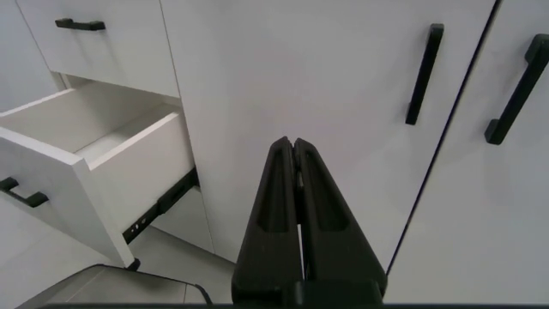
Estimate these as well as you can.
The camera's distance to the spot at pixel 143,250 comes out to 83.1 centimeters.
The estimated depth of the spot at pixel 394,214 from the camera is 42.9 centimeters.
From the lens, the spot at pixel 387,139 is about 36.5 centimeters away.
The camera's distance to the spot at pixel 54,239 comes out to 88.4 centimeters.
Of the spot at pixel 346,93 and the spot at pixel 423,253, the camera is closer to the spot at pixel 346,93.
